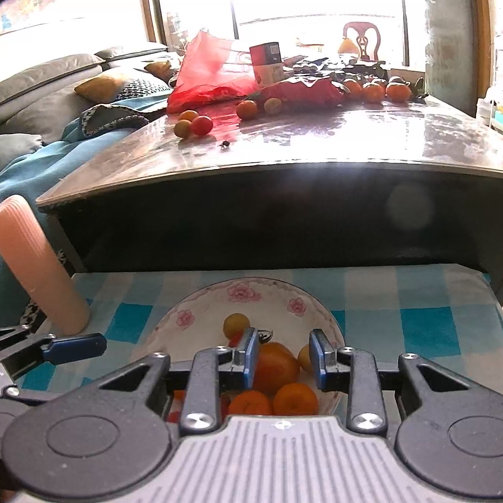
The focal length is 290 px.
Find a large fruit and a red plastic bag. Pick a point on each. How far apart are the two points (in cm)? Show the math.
Large fruit: pixel (275, 366), depth ≈ 20.7 cm
Red plastic bag: pixel (207, 74), depth ≈ 54.2 cm
Difference in the image plane ≈ 55.0 cm
Depth difference = 54.2 − 20.7 = 33.5 cm
Straight-line distance = √(difference in the image plane² + depth difference²) = √(55.0² + 33.5²) = 64.4 cm
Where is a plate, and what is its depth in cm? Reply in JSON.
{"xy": [188, 313], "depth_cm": 27.9}
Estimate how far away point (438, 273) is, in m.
0.29
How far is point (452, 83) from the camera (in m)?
1.86
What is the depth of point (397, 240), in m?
0.28
